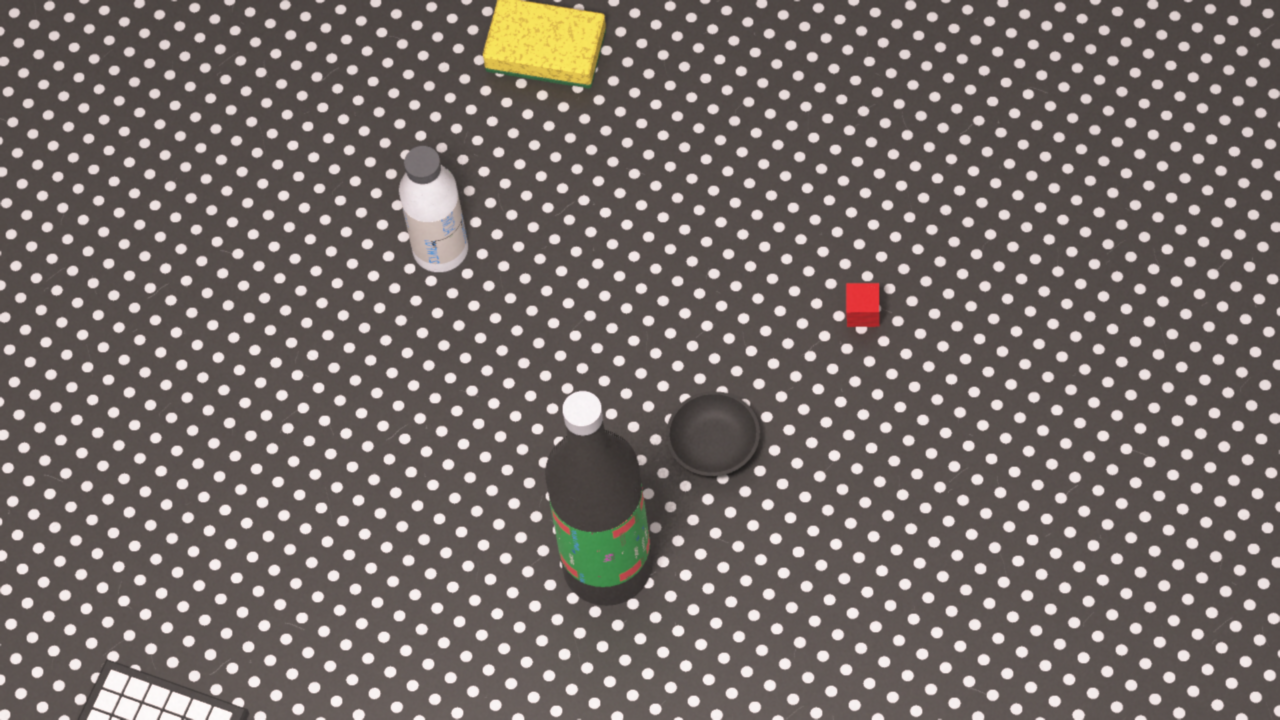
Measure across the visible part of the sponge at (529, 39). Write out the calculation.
Actual size ≈ 10.1 cm
Edge pixels: (489, 33), (600, 51)
Size in pixels = √((600 − 489)² + (51 − 33)²) = 112 px
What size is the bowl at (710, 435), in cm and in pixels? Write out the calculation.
Actual size ≈ 7.6 cm
Edge pixels: (681, 464), (744, 402)
Size in pixels = √((744 − 681)² + (464 − 402)²) = 88 px
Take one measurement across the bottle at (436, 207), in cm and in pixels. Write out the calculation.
Actual size ≈ 4.8 cm
Edge pixels: (404, 214), (459, 203)
Size in pixels = √((459 − 404)² + (214 − 203)²) = 56 px
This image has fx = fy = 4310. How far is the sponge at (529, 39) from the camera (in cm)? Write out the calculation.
Depth = focal length × actual size ÷ size in pixels = 4310 × 10.1 ÷ 112 = 388.7 cm
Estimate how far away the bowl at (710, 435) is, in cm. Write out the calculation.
Depth = focal length × actual size ÷ size in pixels = 4310 × 7.6 ÷ 88 = 372.2 cm
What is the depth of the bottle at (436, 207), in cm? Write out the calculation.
Depth = focal length × actual size ÷ size in pixels = 4310 × 4.8 ÷ 56 = 369.4 cm
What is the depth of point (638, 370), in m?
3.712
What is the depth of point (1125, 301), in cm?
371.4
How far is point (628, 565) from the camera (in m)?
3.558
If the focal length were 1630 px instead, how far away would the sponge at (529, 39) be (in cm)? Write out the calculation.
Depth = focal length × actual size ÷ size in pixels = 1630 × 10.1 ÷ 112 = 147.0 cm
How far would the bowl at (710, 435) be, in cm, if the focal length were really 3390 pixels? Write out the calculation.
Depth = focal length × actual size ÷ size in pixels = 3390 × 7.6 ÷ 88 = 292.8 cm
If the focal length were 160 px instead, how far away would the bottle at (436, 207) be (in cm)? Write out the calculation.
Depth = focal length × actual size ÷ size in pixels = 160 × 4.8 ÷ 56 = 13.7 cm
